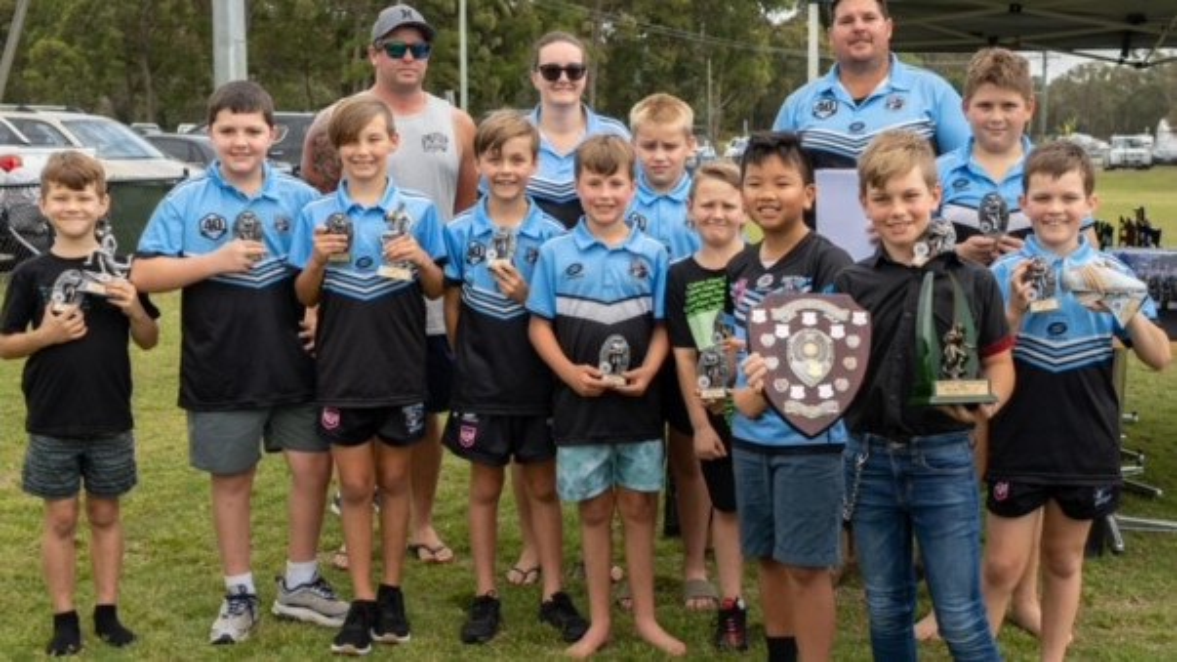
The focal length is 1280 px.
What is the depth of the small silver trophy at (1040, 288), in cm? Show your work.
Edge pixels: (1039, 257), (1044, 312)
Actual size ≈ 15.3 cm
Size in pixels = √((1044 - 1039)² + (312 - 257)²) = 55 px
Depth = focal length · actual size / size in pixels = 1280 · 15.3 / 55 = 356.1 cm
